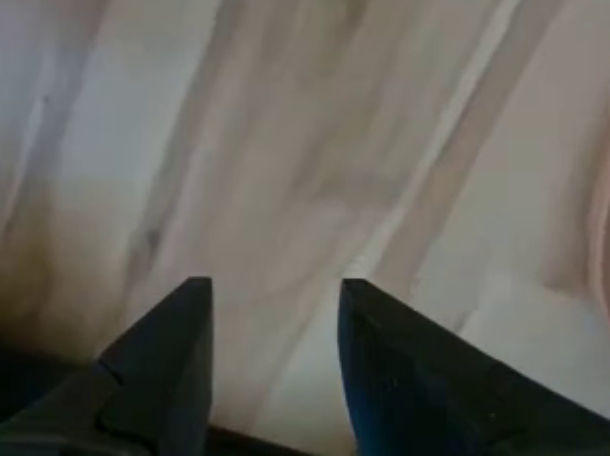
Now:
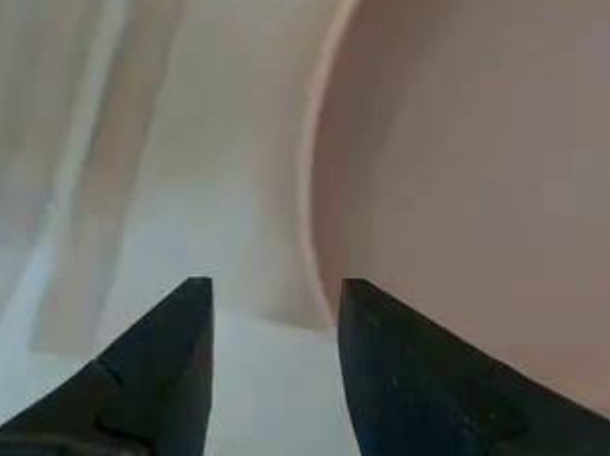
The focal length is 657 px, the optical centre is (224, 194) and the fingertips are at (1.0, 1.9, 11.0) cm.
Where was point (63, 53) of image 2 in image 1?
[440, 83]
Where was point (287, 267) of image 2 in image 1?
[572, 249]
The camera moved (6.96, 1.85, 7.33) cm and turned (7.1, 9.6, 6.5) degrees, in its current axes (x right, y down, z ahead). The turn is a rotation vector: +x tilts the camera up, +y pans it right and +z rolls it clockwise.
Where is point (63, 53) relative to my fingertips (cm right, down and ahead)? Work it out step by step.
In image 1: (440, 83)
Lens distortion: small
Corrected for the turn = (440, 83) rotated by (-7.1, -9.6, -6.5) degrees = (313, 152)
Shift in x = 313 - 63 = 250 px
Pixels from centre = 313 - 224 = 89 px
Depth = (focal length · move right - pixels from centre · move ahead) / shift = (657 · 6.96 - 89 · 7.33) / 250 = (4572.72 - 652.37) / 250 = 3920.35 / 250 = 15.7 cm
Right of the camera = (x - centre x) · depth / focal length = (63 - 224) · 15.7 / 657 = -3.8 cm
Down from the camera = (y - centre y) · depth / focal length = (53 - 194) · 15.7 / 657 = -3.4 cm
From the fingertips = (right, down, depth) - fingertips = (-3.8, -3.4, 15.7) - (1.0, 1.9, 11.0) = (-4.8, -5.3, 4.7) cm
Would the fingertips close on that exact spot? no
